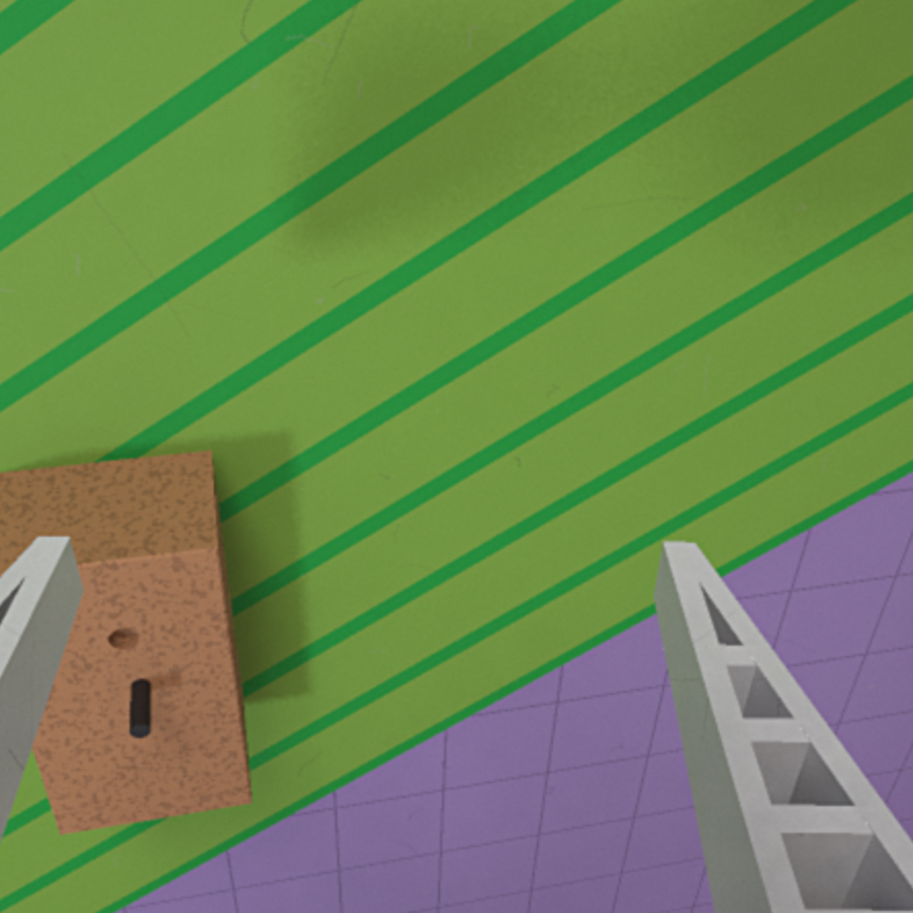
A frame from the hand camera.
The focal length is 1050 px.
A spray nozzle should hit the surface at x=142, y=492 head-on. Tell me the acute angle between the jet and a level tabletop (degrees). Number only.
0
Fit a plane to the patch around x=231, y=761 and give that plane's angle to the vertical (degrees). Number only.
90
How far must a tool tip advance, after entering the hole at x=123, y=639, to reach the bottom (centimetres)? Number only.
0.4
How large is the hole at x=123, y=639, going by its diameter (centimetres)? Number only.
0.7
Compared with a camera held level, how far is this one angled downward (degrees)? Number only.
50
